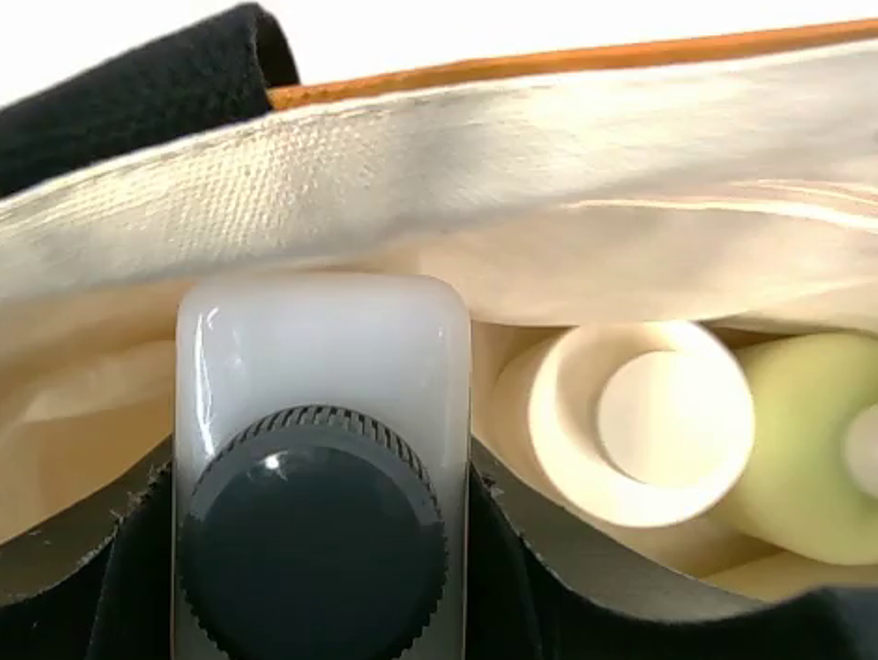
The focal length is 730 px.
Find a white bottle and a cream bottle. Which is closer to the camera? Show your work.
White bottle: at (322, 406), depth ≈ 10.9 cm
Cream bottle: at (835, 487), depth ≈ 21.7 cm
Comparison: 10.9 < 21.7
Answer: white bottle
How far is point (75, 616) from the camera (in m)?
0.075
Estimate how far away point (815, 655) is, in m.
0.041
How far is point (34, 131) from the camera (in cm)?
6.7
